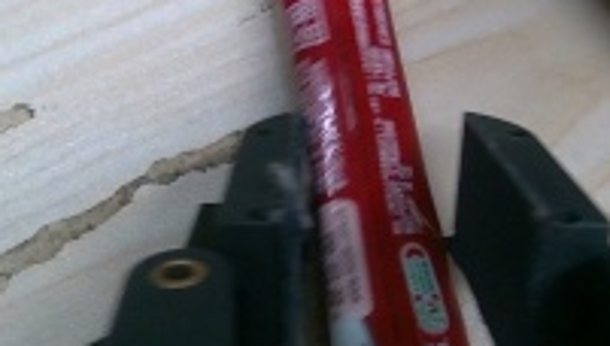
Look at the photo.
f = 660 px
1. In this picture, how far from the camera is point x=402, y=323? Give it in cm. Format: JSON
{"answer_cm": 7.9}
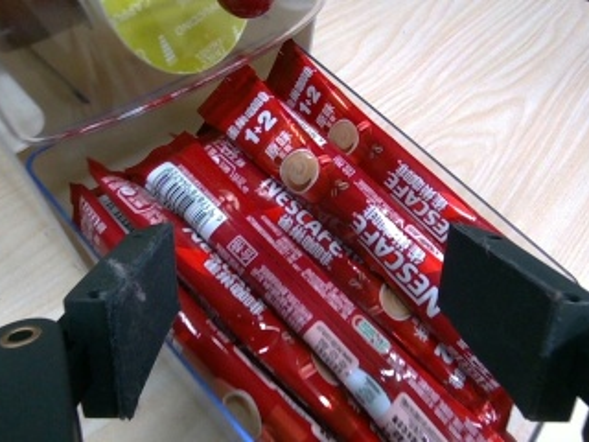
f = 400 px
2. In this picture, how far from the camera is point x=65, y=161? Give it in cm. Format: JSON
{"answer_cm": 12.0}
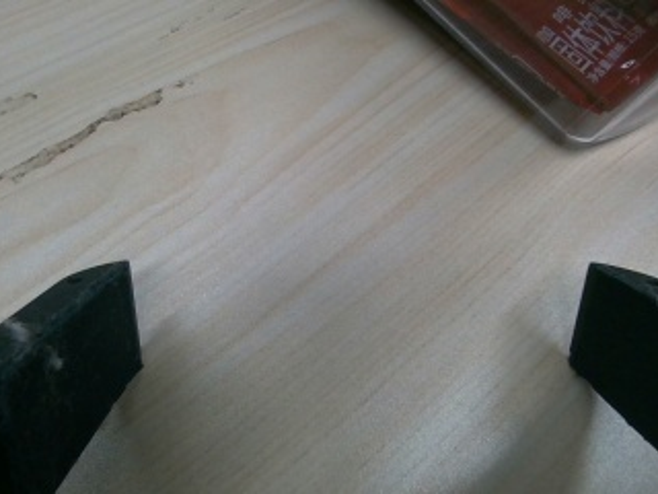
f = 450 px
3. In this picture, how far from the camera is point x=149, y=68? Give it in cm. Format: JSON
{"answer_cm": 13.4}
